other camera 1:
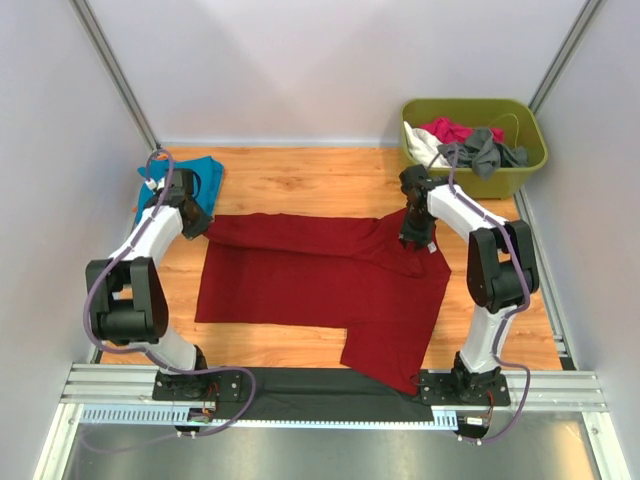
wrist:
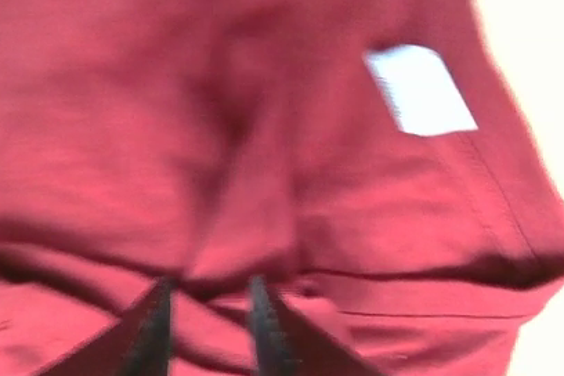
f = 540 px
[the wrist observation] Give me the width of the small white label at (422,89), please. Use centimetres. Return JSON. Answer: {"result_cm": 1.7}
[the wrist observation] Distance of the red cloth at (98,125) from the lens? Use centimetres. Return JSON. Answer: {"result_cm": 14.3}
